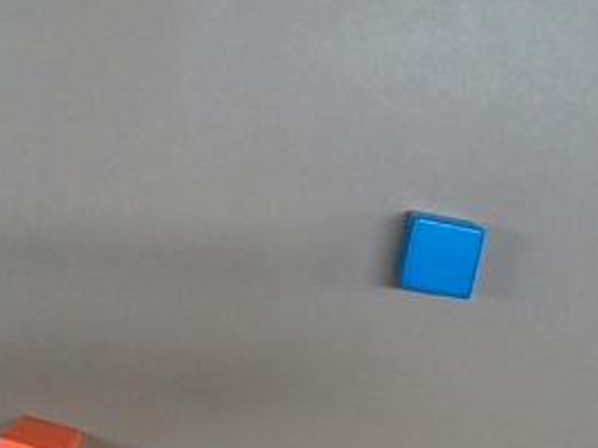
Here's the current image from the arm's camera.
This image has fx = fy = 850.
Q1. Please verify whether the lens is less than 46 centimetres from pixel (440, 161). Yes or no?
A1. no

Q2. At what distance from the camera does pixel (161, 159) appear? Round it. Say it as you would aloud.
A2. sixty-two centimetres

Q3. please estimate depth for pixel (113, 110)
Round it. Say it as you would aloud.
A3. sixty-two centimetres

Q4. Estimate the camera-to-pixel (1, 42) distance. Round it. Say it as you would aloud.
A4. sixty-two centimetres

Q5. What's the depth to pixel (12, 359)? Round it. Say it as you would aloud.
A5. sixty-five centimetres

